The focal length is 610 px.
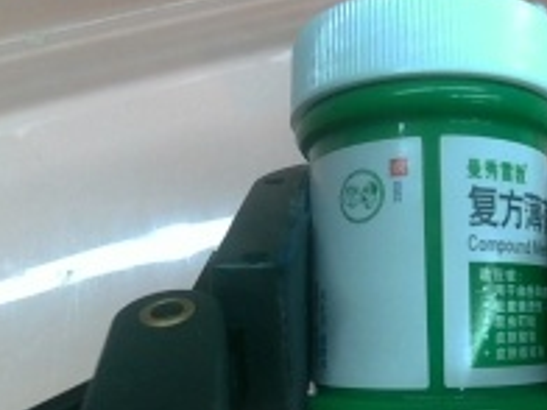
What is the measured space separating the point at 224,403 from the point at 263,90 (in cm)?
12.7

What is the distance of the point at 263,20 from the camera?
18.6 centimetres

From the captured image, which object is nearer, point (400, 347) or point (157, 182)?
point (400, 347)

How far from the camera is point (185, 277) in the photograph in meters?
0.16

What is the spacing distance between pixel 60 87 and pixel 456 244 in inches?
5.28

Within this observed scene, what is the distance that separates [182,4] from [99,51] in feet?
0.09

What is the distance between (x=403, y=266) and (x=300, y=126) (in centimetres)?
3.1

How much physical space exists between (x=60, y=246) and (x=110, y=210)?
1.5 cm

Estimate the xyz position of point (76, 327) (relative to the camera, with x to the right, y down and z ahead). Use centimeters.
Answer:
(-4.8, 3.1, 15.9)

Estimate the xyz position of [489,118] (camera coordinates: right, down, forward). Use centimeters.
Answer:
(3.2, -1.3, 8.7)

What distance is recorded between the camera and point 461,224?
0.276 feet

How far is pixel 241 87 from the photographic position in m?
0.18

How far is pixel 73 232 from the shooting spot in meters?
0.17

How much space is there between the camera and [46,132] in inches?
7.02

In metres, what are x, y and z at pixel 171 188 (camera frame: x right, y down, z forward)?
(-0.026, -0.004, 0.171)

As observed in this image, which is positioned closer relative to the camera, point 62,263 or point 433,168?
point 433,168

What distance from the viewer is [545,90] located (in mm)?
89

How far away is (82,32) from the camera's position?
7.33 inches

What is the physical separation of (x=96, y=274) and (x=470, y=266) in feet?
0.36

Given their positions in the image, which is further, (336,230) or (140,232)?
(140,232)

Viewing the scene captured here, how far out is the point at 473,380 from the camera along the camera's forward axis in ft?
0.26
